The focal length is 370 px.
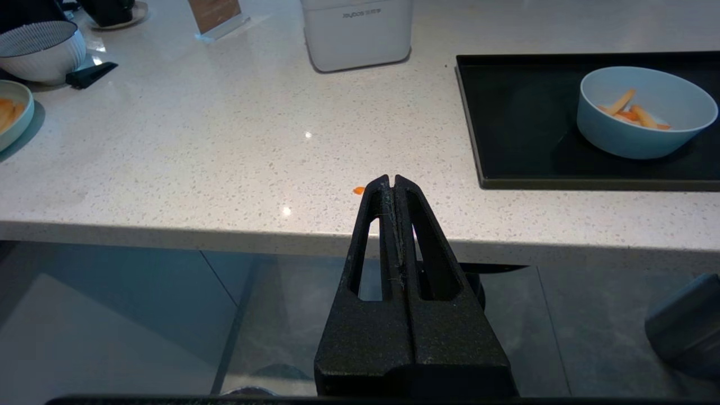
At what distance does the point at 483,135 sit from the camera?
0.42 m

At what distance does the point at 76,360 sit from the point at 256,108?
43.9 centimetres

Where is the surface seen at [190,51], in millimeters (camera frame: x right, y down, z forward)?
(-270, -250, 583)

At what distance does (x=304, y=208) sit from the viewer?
0.36 metres

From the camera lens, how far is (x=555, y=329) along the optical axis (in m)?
1.08

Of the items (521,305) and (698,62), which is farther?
(521,305)

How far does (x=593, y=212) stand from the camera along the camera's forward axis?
339 millimetres

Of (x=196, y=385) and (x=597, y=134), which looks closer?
(x=597, y=134)

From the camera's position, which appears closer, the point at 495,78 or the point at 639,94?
the point at 639,94

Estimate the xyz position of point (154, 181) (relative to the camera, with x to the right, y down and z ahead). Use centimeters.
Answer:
(-21.9, -2.8, 39.2)

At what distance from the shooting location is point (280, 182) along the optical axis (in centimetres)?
38.1

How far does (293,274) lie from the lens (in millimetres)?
1235

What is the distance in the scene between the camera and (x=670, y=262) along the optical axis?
319 mm

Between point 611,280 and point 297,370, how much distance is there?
1020 mm

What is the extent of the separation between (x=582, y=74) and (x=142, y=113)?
1.937 feet

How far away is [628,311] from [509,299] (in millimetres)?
350

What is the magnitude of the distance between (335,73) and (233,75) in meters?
0.15

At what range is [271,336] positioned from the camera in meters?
1.10

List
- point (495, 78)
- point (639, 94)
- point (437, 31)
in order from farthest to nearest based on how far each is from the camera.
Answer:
point (437, 31) > point (495, 78) > point (639, 94)

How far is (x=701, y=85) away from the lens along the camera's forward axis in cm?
46.8

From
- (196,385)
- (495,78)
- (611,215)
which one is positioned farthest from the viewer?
(196,385)

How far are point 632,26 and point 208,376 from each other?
1.11 metres

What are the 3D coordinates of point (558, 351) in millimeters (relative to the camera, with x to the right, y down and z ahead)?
(570, 411, 1036)
